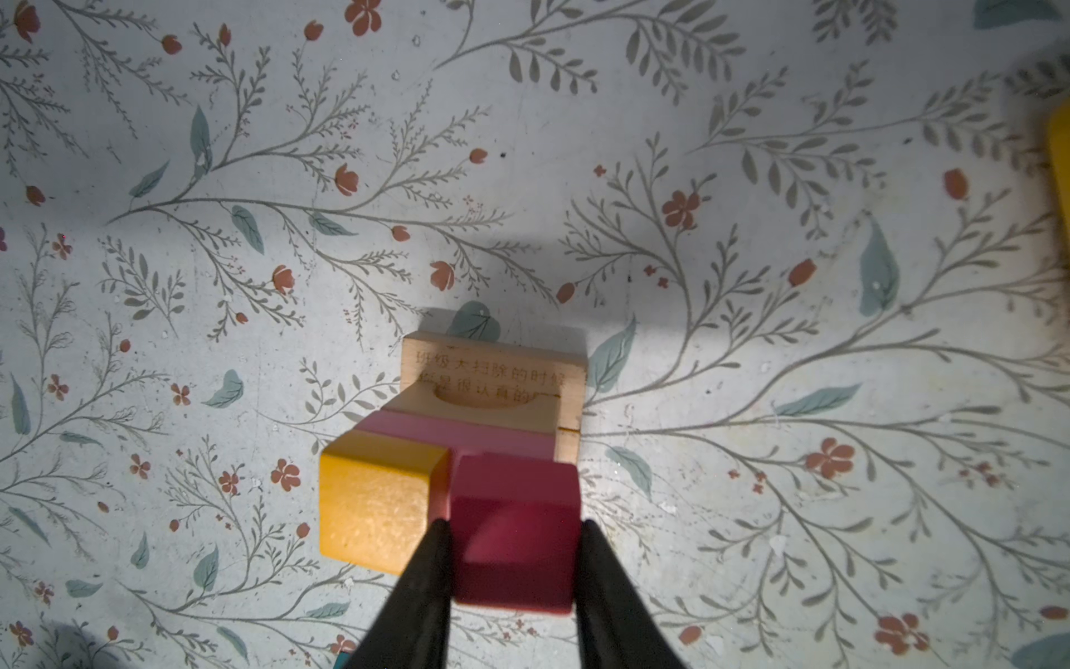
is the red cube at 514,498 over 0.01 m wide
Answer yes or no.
yes
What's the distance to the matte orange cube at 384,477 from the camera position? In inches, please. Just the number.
3.7
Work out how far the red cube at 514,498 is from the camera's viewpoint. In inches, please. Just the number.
3.3
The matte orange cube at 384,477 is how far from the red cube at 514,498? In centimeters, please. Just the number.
3.4
